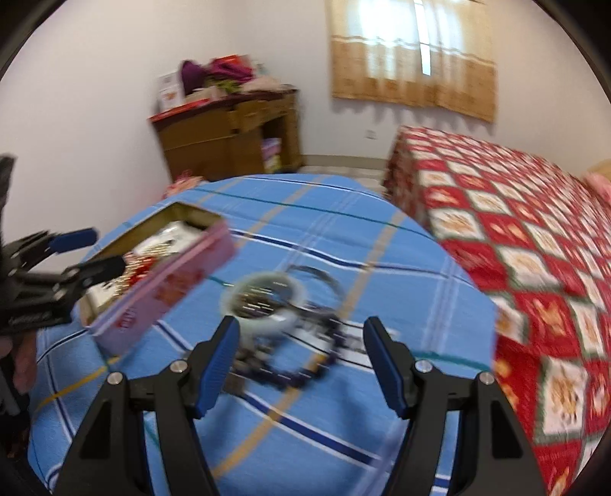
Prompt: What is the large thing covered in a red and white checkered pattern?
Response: It looks like a bed with a patterned red and white bedspread.

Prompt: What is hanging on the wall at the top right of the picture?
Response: Beige patterned curtains over a window

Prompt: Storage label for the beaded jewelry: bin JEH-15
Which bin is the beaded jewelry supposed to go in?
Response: The beaded jewelry should go in bin JEH-15.

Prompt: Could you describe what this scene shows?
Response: A robot gripper is reaching over a table draped in a blue plaid cloth, where an open pink box, a pale round container and some dark beaded items are lying. Another gripper is at the left by the box. Behind the table are a wooden desk with things piled on it, a bed and a curtained window.

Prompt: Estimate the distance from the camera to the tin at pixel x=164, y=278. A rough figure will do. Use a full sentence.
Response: The range from the camera to the tin at pixel x=164, y=278 is 202 millimeters.

